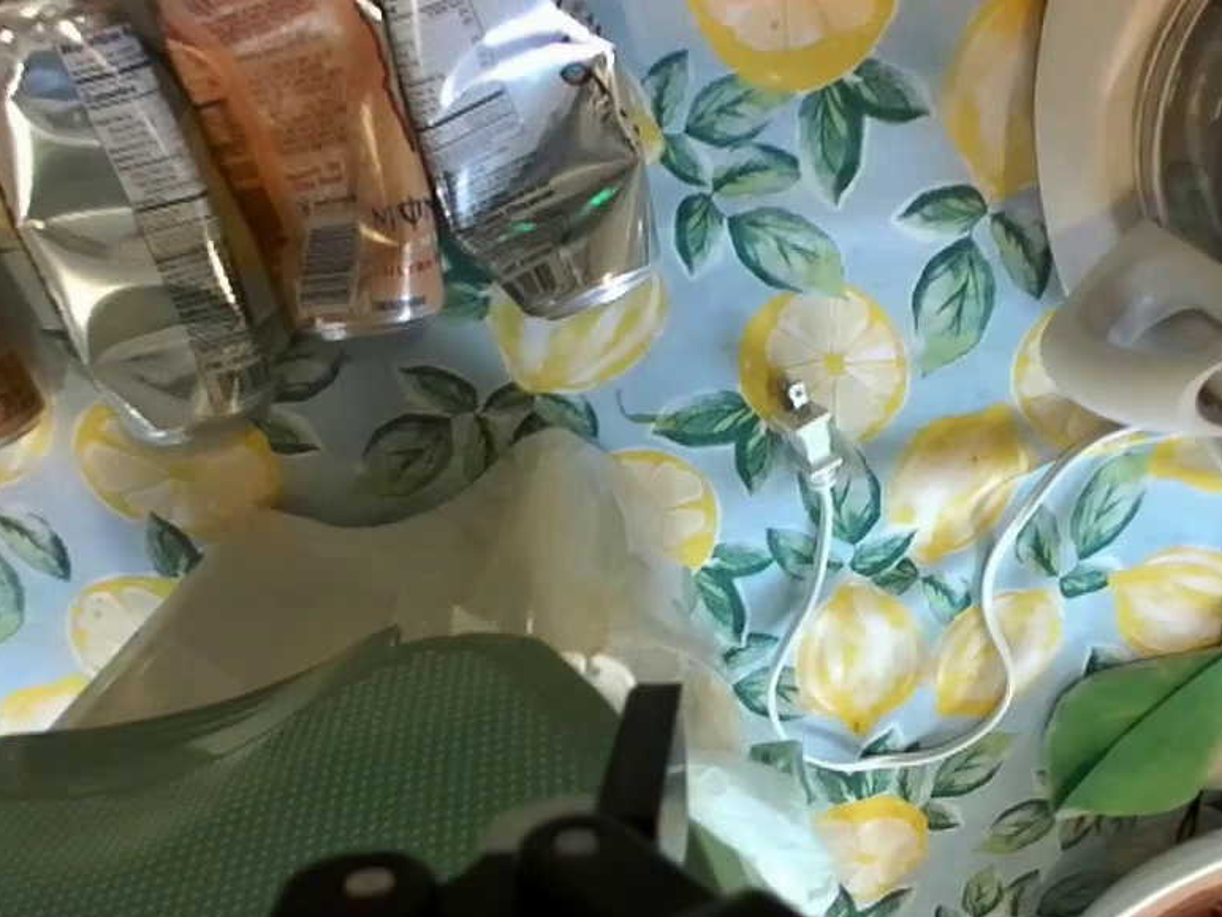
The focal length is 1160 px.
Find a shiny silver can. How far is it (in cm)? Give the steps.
Location: (76, 113)
Edges: (27, 252), (203, 169)
Apparent span = sqrt((203 - 27)**2 + (252 - 169)**2) = 195 px
Real span ~ 6.7 cm
Depth = focal length * real span / apparent span = 1160 * 6.7 / 195 = 39.9 cm
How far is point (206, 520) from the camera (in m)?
0.526
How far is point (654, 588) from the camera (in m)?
0.460
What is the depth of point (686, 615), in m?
0.477
